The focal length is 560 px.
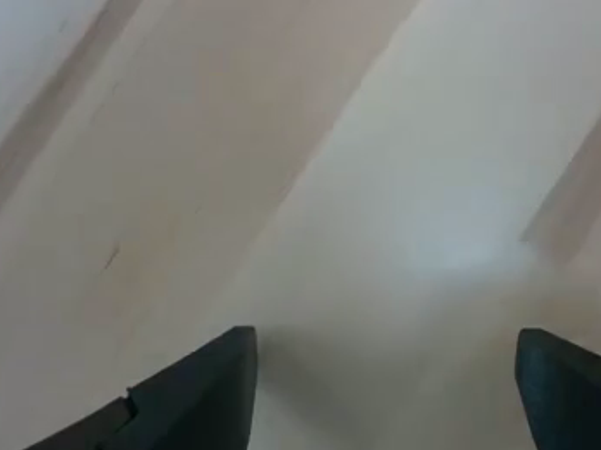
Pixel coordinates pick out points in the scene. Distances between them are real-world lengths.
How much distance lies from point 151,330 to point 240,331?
2.1 cm

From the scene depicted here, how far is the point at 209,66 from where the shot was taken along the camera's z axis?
0.112 meters

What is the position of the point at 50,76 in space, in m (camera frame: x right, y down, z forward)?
(-0.048, -0.029, 0.113)

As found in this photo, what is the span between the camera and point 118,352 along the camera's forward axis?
4.44 inches

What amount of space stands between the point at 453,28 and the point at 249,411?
8.3 cm

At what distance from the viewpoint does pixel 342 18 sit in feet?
0.367

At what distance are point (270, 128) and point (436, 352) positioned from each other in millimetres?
56

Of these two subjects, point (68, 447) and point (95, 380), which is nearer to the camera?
point (68, 447)

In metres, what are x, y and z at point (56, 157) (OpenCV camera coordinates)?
(-0.047, -0.013, 0.113)

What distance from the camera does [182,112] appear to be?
0.369 feet

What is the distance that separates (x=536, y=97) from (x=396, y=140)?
30 millimetres

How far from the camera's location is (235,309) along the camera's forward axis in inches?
4.43

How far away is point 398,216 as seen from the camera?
0.112 meters

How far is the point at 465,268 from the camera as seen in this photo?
0.367ft

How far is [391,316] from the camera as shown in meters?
0.112

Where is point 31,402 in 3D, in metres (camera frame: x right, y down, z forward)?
(-0.053, 0.036, 0.113)

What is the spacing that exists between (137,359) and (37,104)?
0.054 meters

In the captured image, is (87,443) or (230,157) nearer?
(87,443)

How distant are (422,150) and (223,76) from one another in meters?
0.042

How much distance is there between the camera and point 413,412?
0.112 meters

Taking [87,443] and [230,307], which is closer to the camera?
[87,443]
